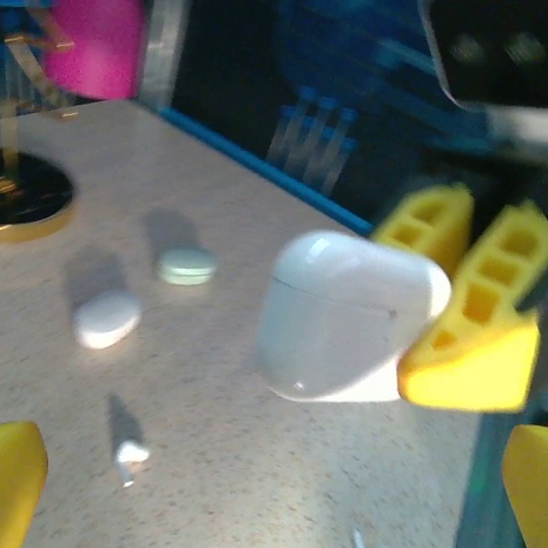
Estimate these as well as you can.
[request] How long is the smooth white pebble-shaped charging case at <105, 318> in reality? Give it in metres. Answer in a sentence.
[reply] Judging from the image, the smooth white pebble-shaped charging case at <105, 318> is about 0.061 m long.
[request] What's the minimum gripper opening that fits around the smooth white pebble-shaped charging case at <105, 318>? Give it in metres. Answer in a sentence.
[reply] The width of the smooth white pebble-shaped charging case at <105, 318> is 0.043 m.
